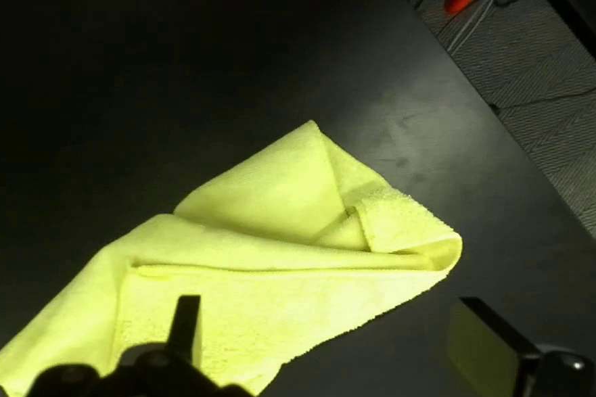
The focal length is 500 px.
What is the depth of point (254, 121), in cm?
38.3
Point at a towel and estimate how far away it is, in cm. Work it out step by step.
Pixel: (304, 247)
Opposite edges: (168, 214), (270, 380)
Span in pixels = √((270 - 168)² + (380 - 214)²) = 195 px
Real span ≈ 13.4 cm
Depth = focal length · real span / span in pixels = 500 · 13.4 / 195 = 34.4 cm
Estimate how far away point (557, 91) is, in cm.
132.8
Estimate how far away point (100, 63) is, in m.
0.383
